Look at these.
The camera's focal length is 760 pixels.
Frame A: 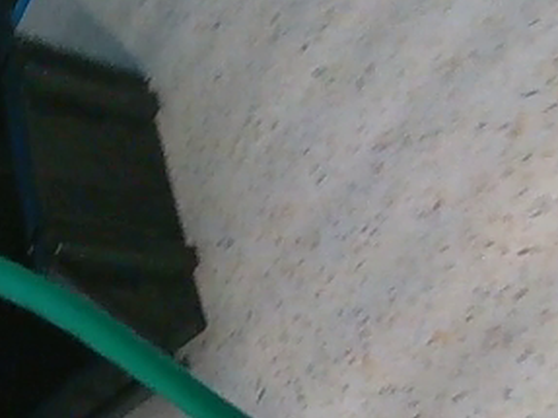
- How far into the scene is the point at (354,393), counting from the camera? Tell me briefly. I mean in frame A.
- Somewhere near 0.275 metres.
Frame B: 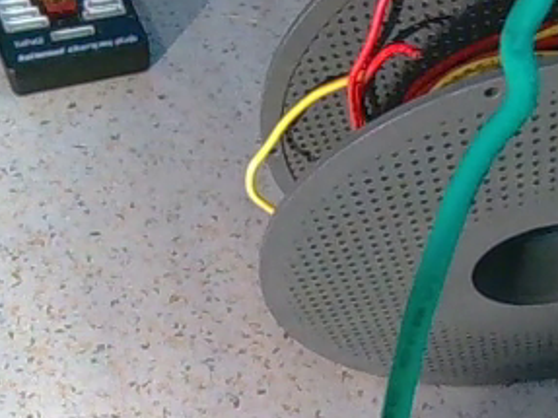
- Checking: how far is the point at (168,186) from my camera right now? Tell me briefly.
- Estimated at 0.374 metres.
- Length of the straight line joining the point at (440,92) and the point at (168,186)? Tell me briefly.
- About 0.217 metres apart.
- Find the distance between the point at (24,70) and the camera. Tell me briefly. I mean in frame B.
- Roughly 0.379 metres from the viewpoint.
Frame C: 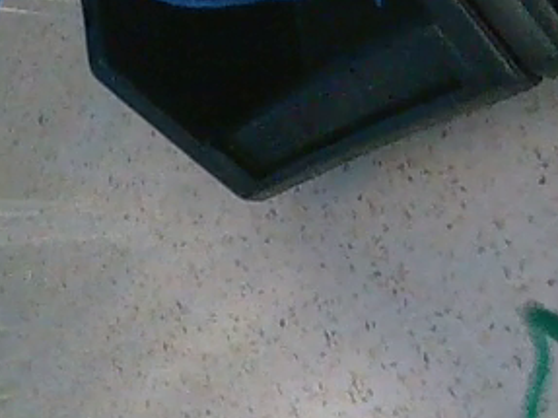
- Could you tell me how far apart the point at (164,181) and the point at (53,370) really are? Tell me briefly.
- approx 0.192 metres
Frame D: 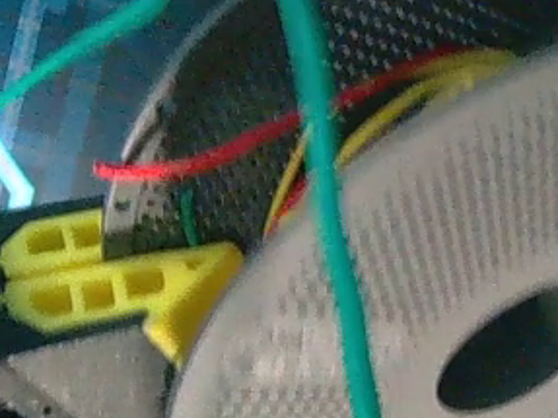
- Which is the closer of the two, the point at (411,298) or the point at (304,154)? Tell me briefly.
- Should be the point at (411,298).
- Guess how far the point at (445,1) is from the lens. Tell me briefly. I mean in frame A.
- 0.274 metres or so.
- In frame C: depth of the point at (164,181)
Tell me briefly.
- Close to 0.375 metres.
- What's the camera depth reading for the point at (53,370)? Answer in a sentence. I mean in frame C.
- I'd estimate 0.500 metres.
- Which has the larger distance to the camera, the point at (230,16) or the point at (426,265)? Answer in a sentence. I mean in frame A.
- The point at (230,16) is the farther one.
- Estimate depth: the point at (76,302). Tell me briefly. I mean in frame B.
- Around 0.336 metres.
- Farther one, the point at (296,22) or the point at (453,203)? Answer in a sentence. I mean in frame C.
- That's the point at (296,22).
